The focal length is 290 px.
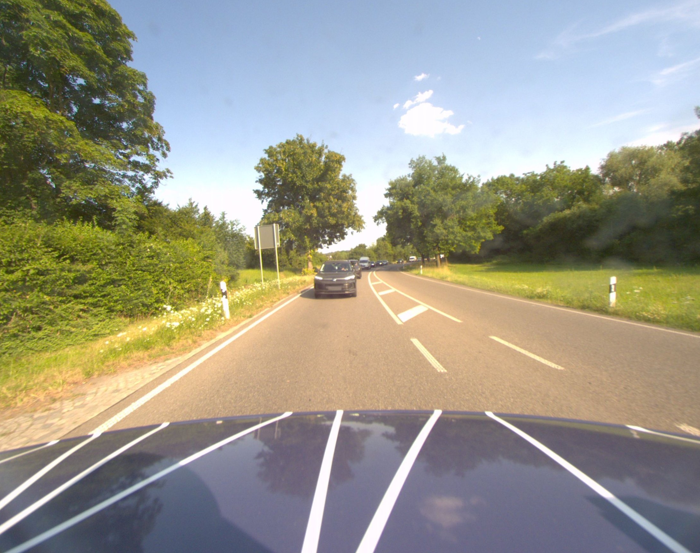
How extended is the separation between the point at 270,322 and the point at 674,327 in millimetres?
9798

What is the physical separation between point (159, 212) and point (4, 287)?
17.2 meters

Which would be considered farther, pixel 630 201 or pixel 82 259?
pixel 630 201

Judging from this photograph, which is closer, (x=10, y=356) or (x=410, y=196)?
(x=10, y=356)

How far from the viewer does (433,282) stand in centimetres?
2140

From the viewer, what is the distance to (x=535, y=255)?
52.5 metres

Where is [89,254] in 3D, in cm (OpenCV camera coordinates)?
(-676, -58, 726)

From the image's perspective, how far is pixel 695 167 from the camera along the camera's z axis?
26.9 meters

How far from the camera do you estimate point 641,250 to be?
33758 mm

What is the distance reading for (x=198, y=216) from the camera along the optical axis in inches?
780

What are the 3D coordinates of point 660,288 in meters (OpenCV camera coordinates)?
(17.29, 0.62, 16.91)

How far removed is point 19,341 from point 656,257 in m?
46.7

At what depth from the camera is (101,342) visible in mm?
6455

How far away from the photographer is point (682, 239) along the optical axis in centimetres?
2989

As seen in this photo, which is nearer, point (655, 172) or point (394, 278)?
point (394, 278)

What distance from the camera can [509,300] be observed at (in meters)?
12.2

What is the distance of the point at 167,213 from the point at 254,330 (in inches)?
795

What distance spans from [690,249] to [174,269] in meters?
44.3

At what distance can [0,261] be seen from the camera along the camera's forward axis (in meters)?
5.31

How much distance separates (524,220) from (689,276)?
1744 inches

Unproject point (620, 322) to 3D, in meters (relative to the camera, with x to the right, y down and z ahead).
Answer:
(6.96, 1.18, 7.79)

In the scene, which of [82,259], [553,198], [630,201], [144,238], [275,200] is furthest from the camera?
[553,198]

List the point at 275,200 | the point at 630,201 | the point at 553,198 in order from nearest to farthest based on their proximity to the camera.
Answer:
the point at 275,200
the point at 630,201
the point at 553,198
